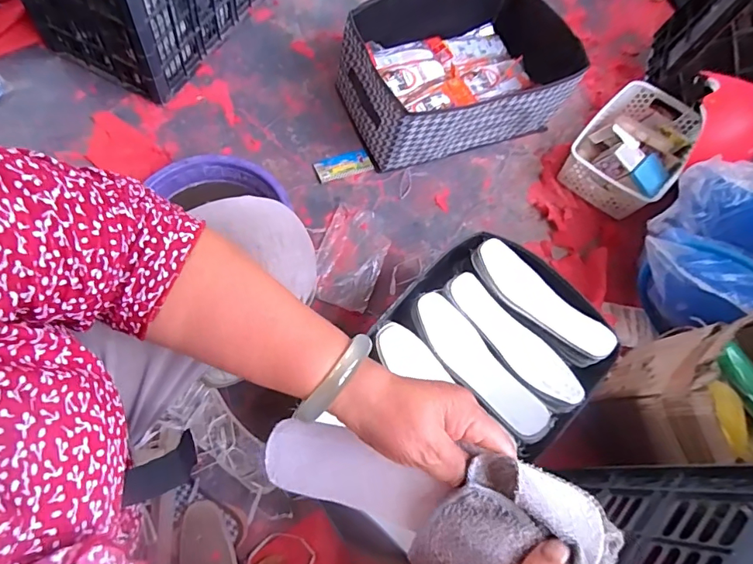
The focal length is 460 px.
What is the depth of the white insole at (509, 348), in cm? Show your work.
Endpoints: (451, 280), (577, 406)
True size ≈ 25.9 cm
Size in the image = √((577 − 451)² + (406 − 280)²) = 178 px
Depth = focal length × true size / size in the image = 460 × 25.9 / 178 = 66.9 cm
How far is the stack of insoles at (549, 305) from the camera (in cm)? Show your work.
Endpoints: (476, 248), (608, 357)
True size ≈ 26.0 cm
Size in the image = √((608 − 476)² + (357 − 248)²) = 171 px
Depth = focal length × true size / size in the image = 460 × 26.0 / 171 = 69.9 cm
